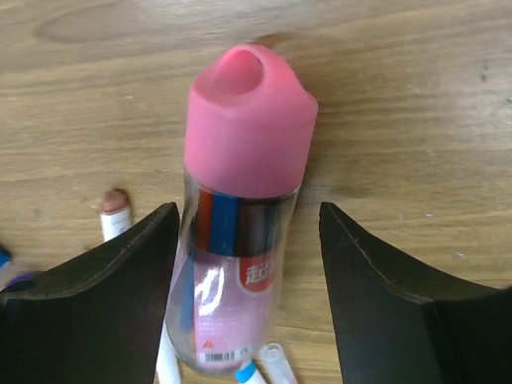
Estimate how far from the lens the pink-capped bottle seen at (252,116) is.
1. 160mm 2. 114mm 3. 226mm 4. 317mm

2

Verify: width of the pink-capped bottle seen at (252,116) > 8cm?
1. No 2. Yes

1

